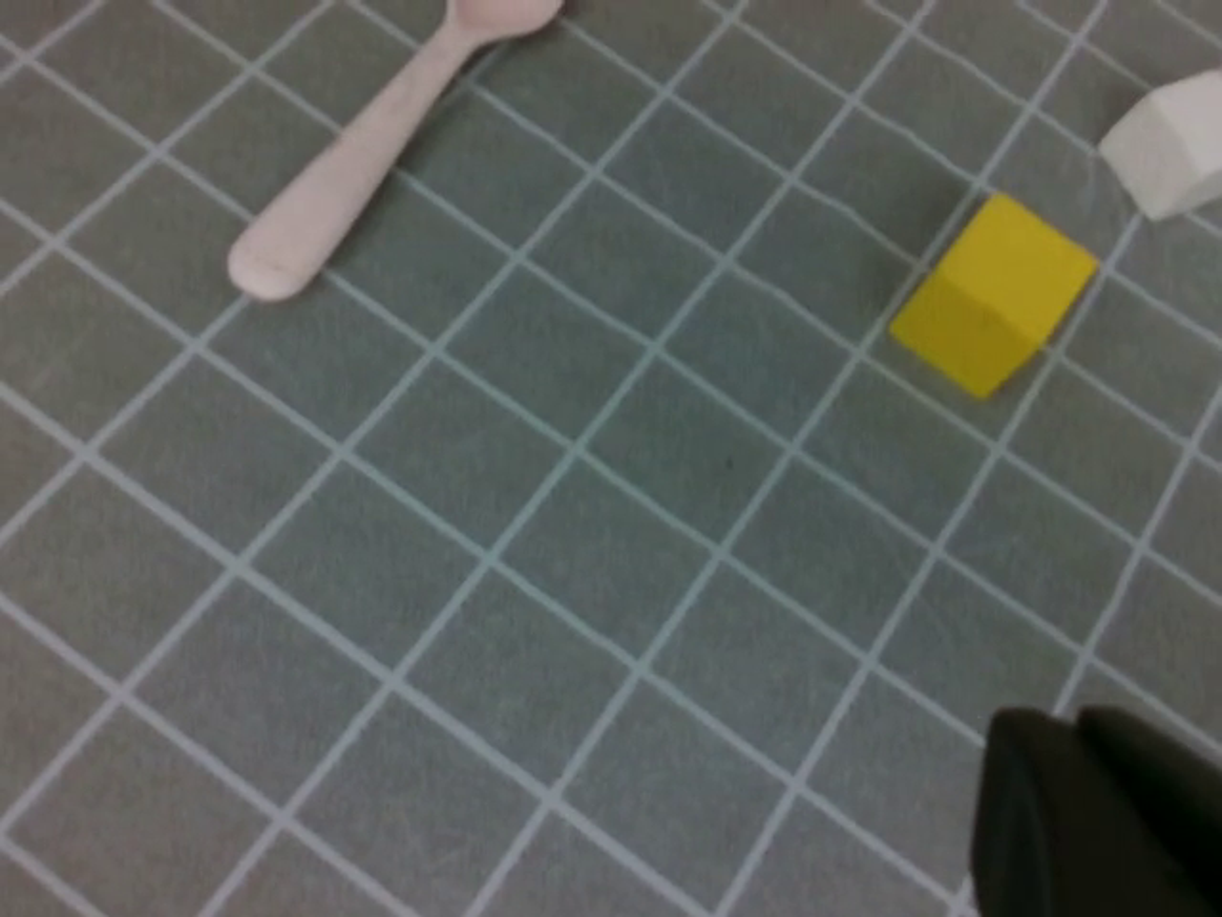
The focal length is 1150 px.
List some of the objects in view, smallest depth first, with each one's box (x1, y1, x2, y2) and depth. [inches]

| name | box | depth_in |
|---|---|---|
| pink spoon | [227, 0, 563, 302] | 12.5 |
| yellow block | [890, 195, 1098, 397] | 12.7 |
| white block | [1100, 71, 1222, 220] | 14.7 |

